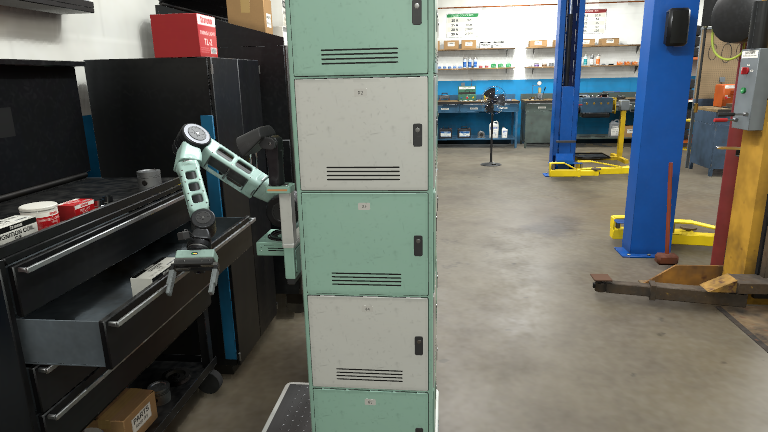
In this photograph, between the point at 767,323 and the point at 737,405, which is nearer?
the point at 737,405

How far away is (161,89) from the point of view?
7.594 feet

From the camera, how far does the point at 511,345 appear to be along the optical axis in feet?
9.46

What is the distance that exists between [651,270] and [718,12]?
1.74 m

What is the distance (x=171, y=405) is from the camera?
2.19m

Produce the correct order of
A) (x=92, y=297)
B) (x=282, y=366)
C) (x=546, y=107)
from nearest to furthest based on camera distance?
(x=92, y=297)
(x=282, y=366)
(x=546, y=107)

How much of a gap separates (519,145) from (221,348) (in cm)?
898.4

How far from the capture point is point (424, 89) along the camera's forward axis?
1.38 metres

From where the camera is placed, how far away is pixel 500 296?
3.52 m

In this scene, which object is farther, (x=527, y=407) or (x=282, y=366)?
(x=282, y=366)

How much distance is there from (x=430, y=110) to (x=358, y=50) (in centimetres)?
23.6

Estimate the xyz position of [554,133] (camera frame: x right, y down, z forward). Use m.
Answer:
(2.270, -1.098, 7.250)

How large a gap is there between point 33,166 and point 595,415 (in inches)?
95.34

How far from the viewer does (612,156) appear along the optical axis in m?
8.69

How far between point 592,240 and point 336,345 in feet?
11.79

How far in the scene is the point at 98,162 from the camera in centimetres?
258.9

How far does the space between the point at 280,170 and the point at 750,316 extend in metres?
2.97

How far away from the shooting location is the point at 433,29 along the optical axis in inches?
53.39

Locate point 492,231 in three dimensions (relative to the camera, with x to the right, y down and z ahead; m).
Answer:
(0.987, 0.141, 4.952)

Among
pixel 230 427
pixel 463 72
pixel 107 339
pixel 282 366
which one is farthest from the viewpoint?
pixel 463 72

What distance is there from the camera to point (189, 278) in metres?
1.74

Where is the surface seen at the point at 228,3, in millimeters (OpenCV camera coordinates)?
(-808, -1105, 2831)

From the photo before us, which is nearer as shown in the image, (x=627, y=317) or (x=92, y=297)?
(x=92, y=297)
